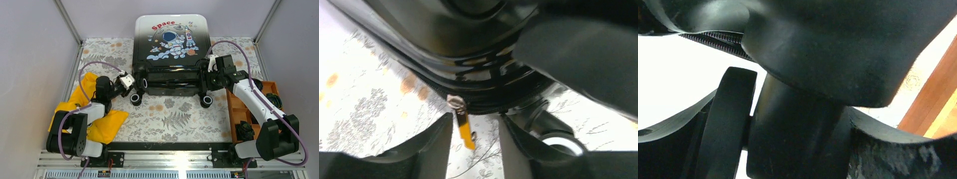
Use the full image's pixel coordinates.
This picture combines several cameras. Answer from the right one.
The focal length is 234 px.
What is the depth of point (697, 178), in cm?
7.9
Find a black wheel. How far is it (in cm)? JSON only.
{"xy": [723, 136], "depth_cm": 8.1}
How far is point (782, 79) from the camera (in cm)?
6.2
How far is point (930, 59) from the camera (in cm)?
24.4
